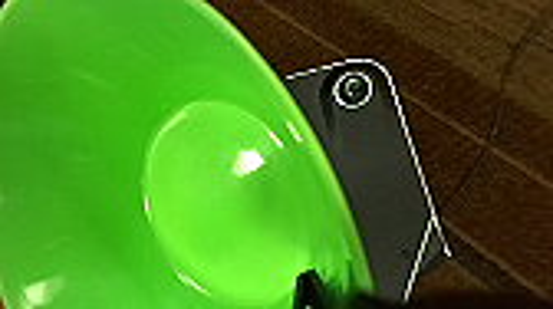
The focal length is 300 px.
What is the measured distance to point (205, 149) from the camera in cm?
16.5

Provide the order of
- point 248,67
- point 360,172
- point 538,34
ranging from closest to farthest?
point 248,67 → point 360,172 → point 538,34

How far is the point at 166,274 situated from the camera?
0.572 ft

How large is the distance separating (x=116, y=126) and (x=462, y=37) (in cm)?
75.6

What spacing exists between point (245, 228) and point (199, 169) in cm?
4.2

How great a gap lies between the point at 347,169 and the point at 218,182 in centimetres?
33.1

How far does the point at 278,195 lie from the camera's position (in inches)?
5.79

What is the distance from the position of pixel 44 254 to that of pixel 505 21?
0.864 m

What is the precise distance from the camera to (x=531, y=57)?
0.628 metres

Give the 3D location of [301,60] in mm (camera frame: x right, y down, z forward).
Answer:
(65, -242, 768)

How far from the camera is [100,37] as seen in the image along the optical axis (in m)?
0.136

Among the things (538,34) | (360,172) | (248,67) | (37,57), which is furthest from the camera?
(538,34)

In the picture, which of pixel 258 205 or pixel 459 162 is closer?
pixel 258 205

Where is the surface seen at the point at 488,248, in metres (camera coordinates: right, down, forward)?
(0.447, 0.198, 0.624)

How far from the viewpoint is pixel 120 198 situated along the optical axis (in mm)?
175

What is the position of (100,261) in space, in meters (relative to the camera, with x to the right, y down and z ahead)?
(-0.100, 0.061, 0.169)

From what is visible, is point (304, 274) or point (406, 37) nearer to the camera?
point (304, 274)

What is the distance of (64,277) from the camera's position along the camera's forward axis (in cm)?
16.3

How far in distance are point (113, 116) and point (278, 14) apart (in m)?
0.737

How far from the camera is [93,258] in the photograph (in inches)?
6.63

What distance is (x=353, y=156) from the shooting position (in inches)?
18.32

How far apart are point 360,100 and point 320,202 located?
39.4cm

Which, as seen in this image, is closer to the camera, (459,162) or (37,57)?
(37,57)
